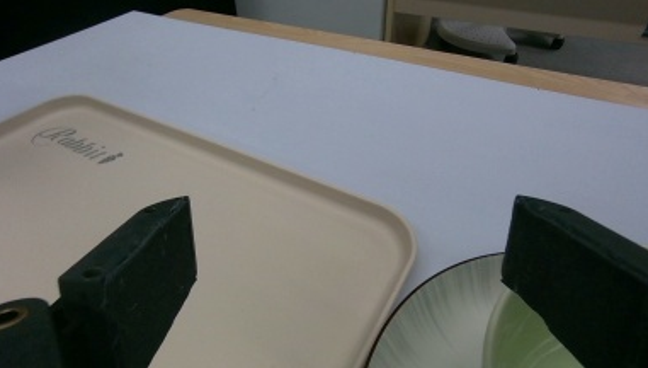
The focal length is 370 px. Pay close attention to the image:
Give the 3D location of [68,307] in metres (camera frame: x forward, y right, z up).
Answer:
(0.059, -0.042, -0.020)

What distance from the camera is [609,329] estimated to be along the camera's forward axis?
6.9cm

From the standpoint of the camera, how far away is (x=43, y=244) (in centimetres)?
22.7

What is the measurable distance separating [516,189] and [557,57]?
1.71 metres

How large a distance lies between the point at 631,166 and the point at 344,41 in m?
0.35

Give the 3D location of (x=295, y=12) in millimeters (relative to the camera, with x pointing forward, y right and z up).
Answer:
(1492, -117, 687)

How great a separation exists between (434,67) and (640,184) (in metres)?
0.24

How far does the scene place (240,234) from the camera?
0.23 meters

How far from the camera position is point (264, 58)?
1.417ft

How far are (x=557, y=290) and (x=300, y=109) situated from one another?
0.29 m

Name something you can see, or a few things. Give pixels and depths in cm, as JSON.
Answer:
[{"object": "white plate", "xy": [427, 345], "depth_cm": 16.3}, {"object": "tray", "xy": [211, 208], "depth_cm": 24.7}, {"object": "green bowl", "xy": [526, 365], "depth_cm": 14.5}]

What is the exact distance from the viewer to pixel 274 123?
327 mm

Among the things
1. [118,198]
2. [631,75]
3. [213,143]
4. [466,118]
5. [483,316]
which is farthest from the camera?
[631,75]

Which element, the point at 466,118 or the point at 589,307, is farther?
the point at 466,118

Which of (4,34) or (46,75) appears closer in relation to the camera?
(46,75)

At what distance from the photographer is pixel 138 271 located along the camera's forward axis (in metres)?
0.07

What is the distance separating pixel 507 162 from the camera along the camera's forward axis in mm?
277

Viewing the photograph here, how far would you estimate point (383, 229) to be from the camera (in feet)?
0.75
